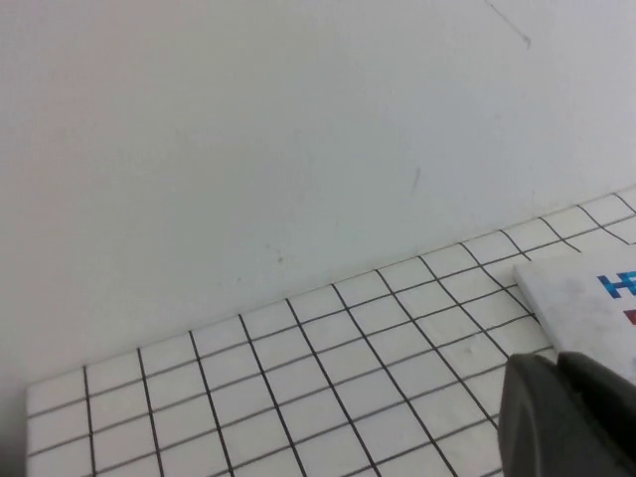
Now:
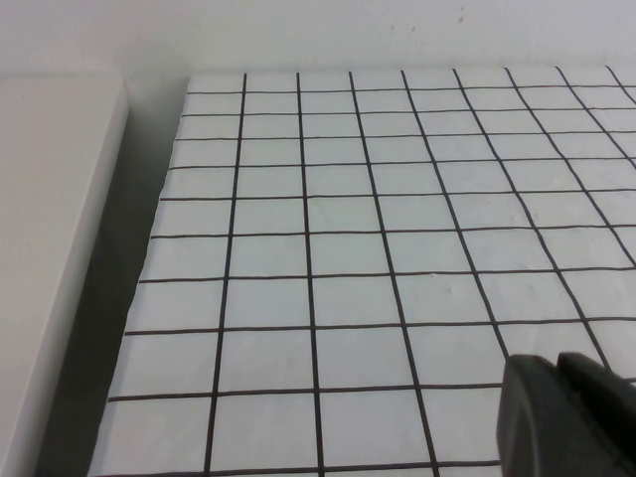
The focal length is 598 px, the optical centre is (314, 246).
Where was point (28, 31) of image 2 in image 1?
out of view
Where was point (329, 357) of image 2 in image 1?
out of view
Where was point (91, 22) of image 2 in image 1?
out of view
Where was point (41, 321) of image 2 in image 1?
out of view
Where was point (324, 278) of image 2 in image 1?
out of view
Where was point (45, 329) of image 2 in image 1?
out of view
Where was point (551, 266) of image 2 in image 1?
out of view
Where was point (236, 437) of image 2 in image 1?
out of view
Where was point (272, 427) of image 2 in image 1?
out of view
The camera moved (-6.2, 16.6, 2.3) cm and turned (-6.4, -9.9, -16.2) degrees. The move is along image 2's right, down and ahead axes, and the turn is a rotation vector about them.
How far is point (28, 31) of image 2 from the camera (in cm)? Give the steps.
Same point in image 1: out of view, so can't triangulate
Depth by eye ≈ 53.6 cm
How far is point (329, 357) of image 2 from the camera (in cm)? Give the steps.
Same point in image 1: out of view, so can't triangulate
Depth by eye ≈ 32.2 cm
